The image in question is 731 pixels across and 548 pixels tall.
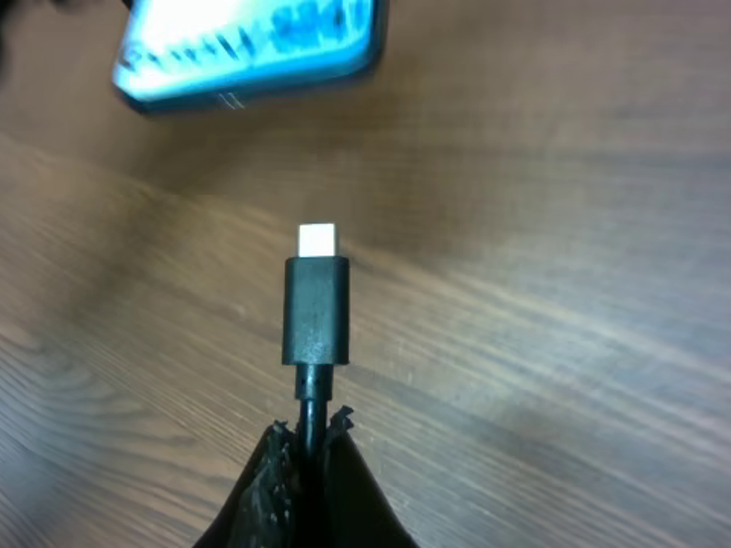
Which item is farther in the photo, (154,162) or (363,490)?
(154,162)

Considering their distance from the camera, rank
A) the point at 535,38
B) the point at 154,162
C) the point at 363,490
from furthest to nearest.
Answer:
the point at 154,162 → the point at 535,38 → the point at 363,490

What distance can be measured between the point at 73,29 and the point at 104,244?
0.892ft

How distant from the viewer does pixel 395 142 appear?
339 millimetres

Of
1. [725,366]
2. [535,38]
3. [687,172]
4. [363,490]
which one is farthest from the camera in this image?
[535,38]

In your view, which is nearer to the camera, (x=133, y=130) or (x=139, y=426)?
(x=139, y=426)

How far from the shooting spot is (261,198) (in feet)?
1.19

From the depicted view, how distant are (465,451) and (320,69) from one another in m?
0.23

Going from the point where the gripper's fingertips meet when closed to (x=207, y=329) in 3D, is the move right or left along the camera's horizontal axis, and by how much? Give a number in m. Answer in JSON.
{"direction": "left", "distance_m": 0.106}

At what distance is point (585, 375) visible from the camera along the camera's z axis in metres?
0.27

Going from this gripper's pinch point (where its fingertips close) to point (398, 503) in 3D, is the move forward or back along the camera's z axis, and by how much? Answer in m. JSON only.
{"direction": "forward", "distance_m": 0.186}

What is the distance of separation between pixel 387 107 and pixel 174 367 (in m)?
0.24

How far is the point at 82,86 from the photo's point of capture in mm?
471

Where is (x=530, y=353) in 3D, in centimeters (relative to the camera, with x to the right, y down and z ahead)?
(8.9, 4.4, 27.9)

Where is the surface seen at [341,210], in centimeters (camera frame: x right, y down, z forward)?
(-1.7, -4.3, 33.9)

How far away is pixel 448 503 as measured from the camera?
273mm

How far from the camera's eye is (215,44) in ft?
0.41

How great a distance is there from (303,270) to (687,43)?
12.06 inches

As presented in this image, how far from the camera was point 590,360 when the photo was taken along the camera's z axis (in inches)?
10.58

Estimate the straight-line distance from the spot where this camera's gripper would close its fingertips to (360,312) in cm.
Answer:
22.2

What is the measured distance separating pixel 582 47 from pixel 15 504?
1.737ft

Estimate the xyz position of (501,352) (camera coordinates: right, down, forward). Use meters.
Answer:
(0.075, 0.044, 0.283)

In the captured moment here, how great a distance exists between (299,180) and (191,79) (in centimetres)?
23.2

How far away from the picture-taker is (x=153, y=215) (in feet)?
1.30

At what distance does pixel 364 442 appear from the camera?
0.969 ft

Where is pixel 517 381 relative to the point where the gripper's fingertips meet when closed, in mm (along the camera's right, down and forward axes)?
(91, 24, 183)

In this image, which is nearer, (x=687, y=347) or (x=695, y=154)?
(x=687, y=347)
